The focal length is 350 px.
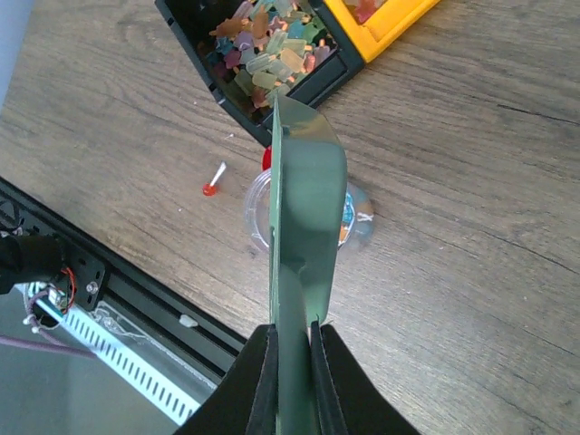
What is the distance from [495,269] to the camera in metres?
0.29

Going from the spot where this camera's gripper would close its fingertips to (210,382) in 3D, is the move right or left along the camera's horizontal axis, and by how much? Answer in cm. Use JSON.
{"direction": "left", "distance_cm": 8.8}

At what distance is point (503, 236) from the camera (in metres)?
0.29

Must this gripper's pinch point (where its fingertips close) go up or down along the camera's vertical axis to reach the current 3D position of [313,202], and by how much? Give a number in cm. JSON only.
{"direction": "up", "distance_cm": 3.9}

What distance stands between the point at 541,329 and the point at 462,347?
6.0 centimetres

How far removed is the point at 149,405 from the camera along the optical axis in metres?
0.42

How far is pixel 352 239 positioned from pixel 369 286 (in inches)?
1.88

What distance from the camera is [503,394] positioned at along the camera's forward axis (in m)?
0.28

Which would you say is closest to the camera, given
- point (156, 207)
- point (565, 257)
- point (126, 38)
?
point (565, 257)

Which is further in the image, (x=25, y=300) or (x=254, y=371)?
(x=25, y=300)

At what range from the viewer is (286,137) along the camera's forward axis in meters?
0.12

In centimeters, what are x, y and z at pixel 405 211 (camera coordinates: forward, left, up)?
(32.1, -10.7, 0.5)

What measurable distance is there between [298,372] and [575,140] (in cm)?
31.0

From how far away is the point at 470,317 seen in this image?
0.30 m

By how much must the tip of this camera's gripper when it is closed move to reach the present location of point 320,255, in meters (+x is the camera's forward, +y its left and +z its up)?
(0.027, -0.010, 0.021)

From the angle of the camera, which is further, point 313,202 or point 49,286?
point 49,286

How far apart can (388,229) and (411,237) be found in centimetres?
2.2

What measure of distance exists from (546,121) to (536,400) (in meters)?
0.22

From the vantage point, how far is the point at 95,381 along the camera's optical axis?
0.46 meters

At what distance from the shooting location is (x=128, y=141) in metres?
0.46

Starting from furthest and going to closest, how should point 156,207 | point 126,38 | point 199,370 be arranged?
point 126,38 → point 156,207 → point 199,370

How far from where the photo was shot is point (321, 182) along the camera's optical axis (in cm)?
11.2

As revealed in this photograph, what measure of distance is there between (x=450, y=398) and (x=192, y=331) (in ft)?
0.89

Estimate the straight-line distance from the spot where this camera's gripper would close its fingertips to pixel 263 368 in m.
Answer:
0.03

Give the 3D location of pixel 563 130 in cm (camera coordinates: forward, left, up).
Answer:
(27.6, -21.7, 6.8)

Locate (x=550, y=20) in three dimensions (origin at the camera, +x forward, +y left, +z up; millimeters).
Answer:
(284, -212, 159)

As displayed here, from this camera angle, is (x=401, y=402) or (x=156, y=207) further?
(x=156, y=207)
